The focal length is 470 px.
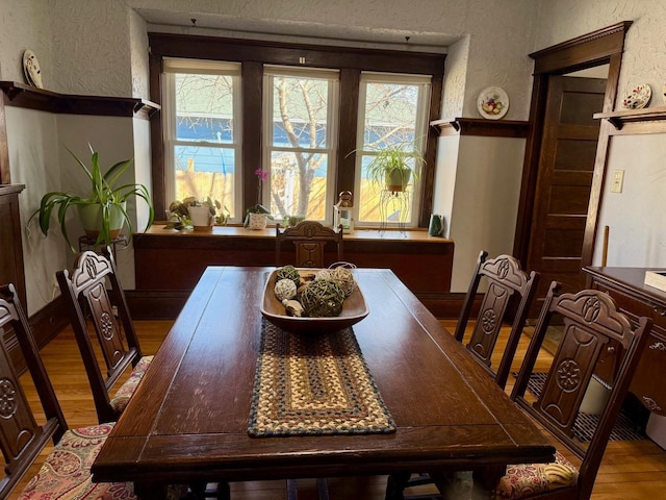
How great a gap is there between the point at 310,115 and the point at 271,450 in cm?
338

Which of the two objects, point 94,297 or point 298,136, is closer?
point 94,297

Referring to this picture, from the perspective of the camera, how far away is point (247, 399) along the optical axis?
114cm

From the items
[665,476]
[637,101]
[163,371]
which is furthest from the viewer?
[637,101]

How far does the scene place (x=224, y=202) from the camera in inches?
159

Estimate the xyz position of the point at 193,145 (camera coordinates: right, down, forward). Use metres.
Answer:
(-1.15, -0.86, 3.88)

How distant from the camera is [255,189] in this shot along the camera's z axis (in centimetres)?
400

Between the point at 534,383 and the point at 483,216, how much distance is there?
1399 mm

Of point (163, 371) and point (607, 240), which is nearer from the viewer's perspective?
point (163, 371)

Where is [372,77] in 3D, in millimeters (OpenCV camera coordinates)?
(325, -1433, 3926)

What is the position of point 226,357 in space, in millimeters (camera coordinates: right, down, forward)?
(-309, 312, 1367)

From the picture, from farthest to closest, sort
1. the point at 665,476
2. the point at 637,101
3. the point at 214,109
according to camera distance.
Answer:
the point at 214,109 → the point at 637,101 → the point at 665,476

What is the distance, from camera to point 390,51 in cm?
383

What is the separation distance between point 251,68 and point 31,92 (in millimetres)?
1560

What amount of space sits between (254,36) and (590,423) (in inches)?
136

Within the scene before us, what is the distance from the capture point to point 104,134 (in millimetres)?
3334

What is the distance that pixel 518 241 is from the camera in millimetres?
3793

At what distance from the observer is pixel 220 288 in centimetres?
204

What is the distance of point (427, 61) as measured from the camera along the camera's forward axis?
3896 mm

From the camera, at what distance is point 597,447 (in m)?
1.27

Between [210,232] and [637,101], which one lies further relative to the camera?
[210,232]

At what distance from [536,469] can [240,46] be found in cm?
349

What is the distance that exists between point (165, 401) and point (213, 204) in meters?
2.87
